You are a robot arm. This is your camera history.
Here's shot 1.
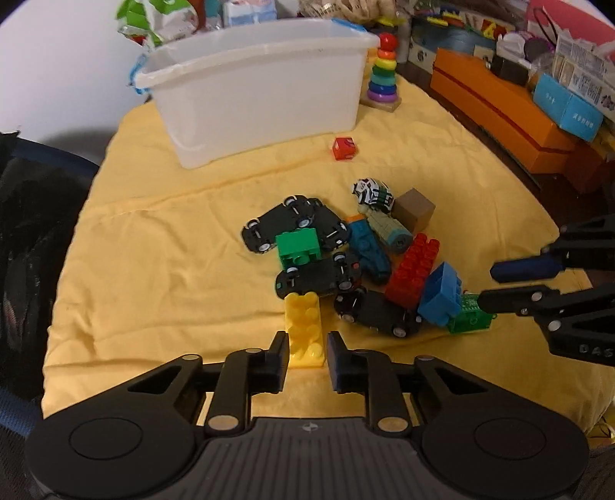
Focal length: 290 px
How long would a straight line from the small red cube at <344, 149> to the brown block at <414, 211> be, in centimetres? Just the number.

12.2

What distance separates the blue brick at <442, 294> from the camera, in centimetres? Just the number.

17.6

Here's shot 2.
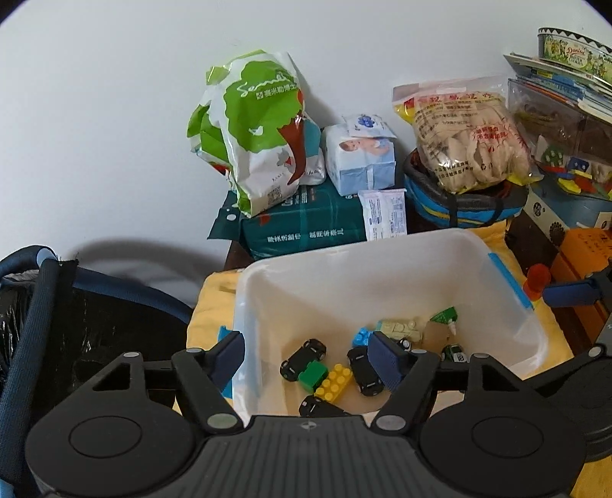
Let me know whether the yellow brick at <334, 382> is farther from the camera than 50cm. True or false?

false

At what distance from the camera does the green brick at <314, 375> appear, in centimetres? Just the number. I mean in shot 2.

31.7

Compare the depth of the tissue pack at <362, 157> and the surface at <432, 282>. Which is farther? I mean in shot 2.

tissue pack at <362, 157>

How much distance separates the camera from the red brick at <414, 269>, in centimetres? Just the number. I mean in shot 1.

20.2

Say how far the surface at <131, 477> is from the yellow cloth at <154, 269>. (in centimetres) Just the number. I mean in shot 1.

23.2

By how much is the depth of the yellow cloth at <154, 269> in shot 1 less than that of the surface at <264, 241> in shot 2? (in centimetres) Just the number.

26.9

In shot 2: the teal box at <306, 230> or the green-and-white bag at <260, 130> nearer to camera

green-and-white bag

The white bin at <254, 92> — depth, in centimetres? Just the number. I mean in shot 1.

26.4

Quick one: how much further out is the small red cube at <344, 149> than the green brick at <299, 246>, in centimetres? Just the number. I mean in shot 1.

8.9

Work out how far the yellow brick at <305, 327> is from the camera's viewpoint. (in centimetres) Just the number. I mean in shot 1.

18.2

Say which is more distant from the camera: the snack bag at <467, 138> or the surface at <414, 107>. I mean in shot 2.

surface at <414, 107>

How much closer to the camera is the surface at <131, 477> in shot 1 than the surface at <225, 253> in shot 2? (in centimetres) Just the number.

75.2

